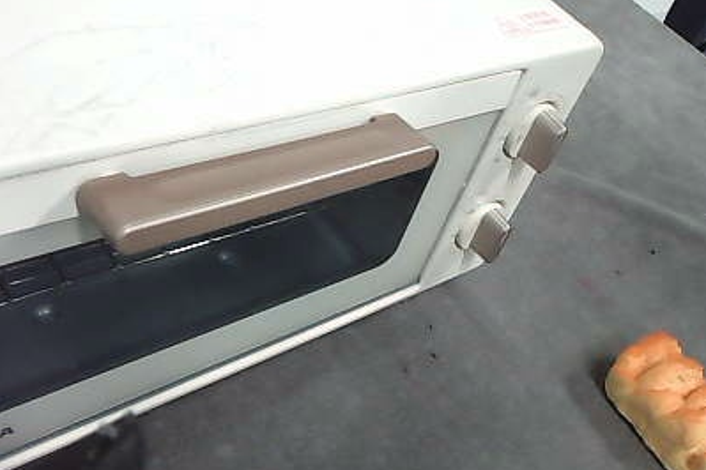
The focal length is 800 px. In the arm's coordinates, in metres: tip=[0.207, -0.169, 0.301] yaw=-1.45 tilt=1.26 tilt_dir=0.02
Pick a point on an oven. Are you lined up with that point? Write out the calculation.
Oven: pixel (191, 117)
Going straight down, the gripper lands: below the image
Gap right in the image ≈ -0.067 m
Gap up in the image ≈ 0.158 m
Image right, in the arm's axes = (cos(yaw), sin(yaw)) = (cos(-1.45), sin(-1.45)) = (0.121, -0.993)
Image up, in the arm's axes = (-sin(yaw), cos(yaw)) = (0.993, 0.121)
Move = gap right · image right + gap up · image up = -0.067 · (0.121, -0.993) + 0.158 · (0.993, 0.121) = (0.149, 0.086) m
Goal = tip + move = (0.207, -0.169) + (0.149, 0.086) = (0.356, -0.083) m
Length of the move = √(0.149² + 0.086²) = 0.172 m
Lined up (within 0.02 m)? 0.172 ≥ 0.02, so no
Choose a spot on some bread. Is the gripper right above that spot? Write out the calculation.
Bread: pixel (673, 407)
Going straight down, the gripper lands: below the image
Gap right in the image ≈ 0.222 m
Gap up in the image ≈ 0.242 m
Image right, in the arm's axes = (cos(yaw), sin(yaw)) = (cos(-1.45), sin(-1.45)) = (0.121, -0.993)
Image up, in the arm's axes = (-sin(yaw), cos(yaw)) = (0.993, 0.121)
Move = gap right · image right + gap up · image up = 0.222 · (0.121, -0.993) + 0.242 · (0.993, 0.121) = (0.267, -0.191) m
Goal = tip + move = (0.207, -0.169) + (0.267, -0.191) = (0.474, -0.360) m
Length of the move = √(0.267² + (-0.191)²) = 0.328 m
Lined up (within 0.02 m)? 0.328 ≥ 0.02, so no
